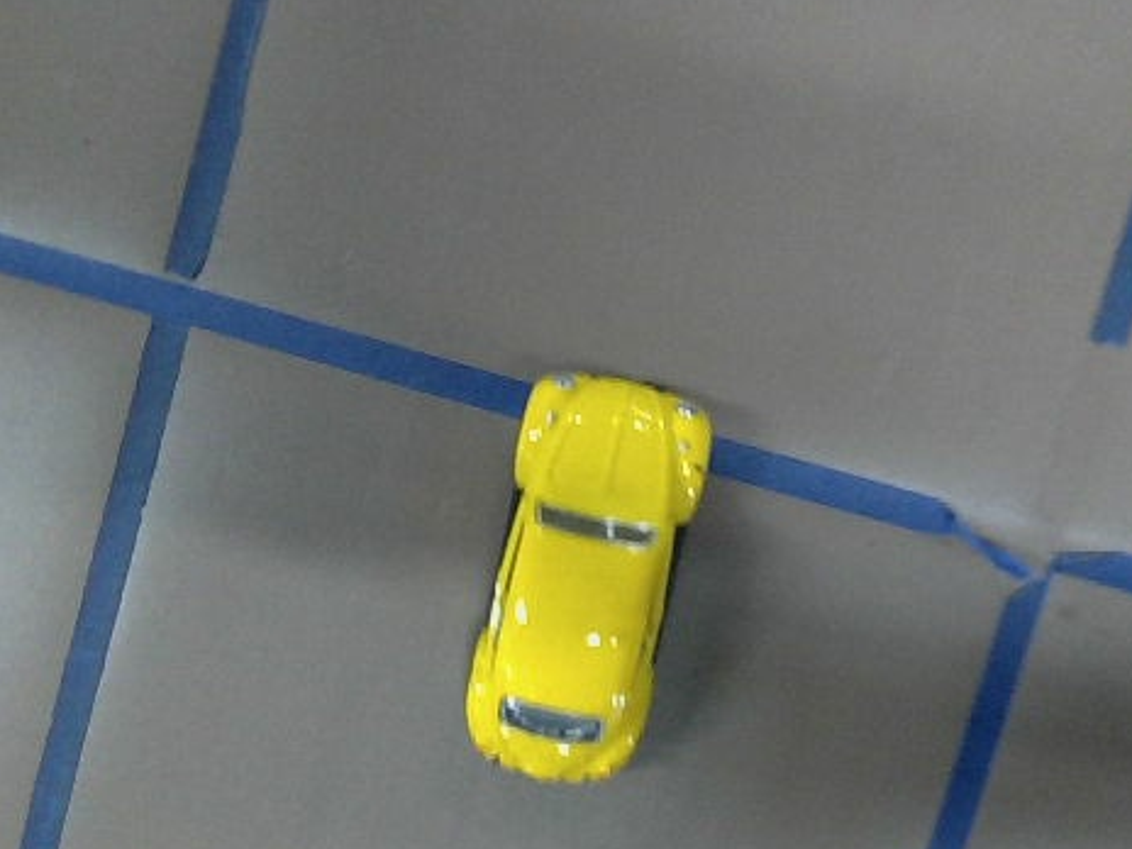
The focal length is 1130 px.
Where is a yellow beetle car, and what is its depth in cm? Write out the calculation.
Pixel: (611, 450)
Edge pixels: (546, 780), (627, 381)
Apparent size = sqrt((627 - 546)**2 + (780 - 381)**2) = 407 px
True size ~ 10.2 cm
Distance = focal length * true size / apparent size = 1130 * 10.2 / 407 = 28.3 cm
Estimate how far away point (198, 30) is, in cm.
29.1
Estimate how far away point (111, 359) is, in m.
0.30
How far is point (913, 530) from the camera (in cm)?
30.5
